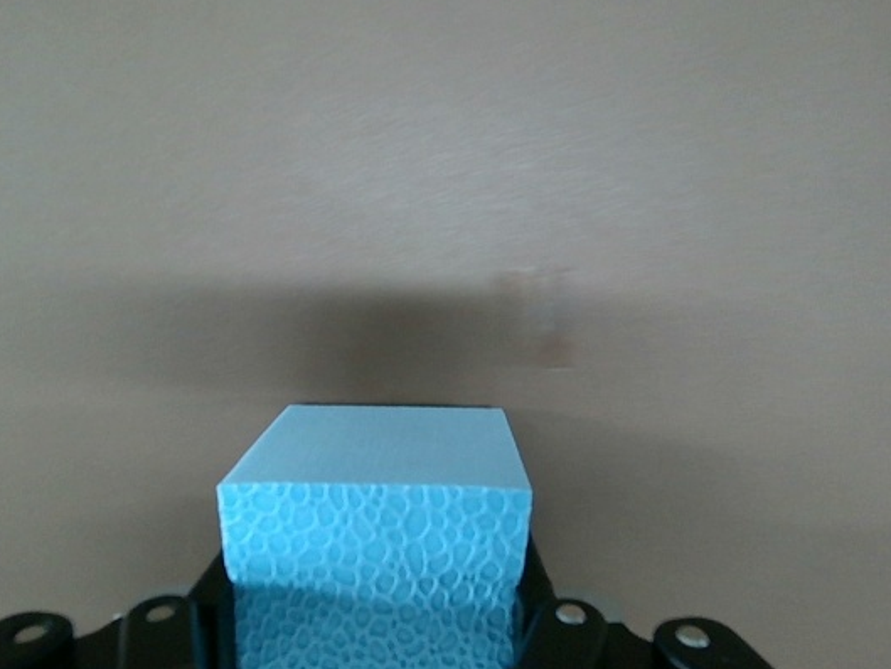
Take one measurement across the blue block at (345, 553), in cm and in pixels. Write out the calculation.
Physical size ≈ 5.9 cm
Opposite edges: (224, 553), (522, 553)
Size in the image = 522 − 224 = 298 px
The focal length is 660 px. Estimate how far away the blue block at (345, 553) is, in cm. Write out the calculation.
Distance = focal length × physical size ÷ size in the image = 660 × 5.9 ÷ 298 = 13.1 cm
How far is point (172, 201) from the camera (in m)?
0.19
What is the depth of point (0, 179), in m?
0.19
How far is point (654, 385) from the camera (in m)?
0.20
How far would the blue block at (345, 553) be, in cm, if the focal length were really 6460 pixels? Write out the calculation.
Distance = focal length × physical size ÷ size in the image = 6460 × 5.9 ÷ 298 = 127.9 cm
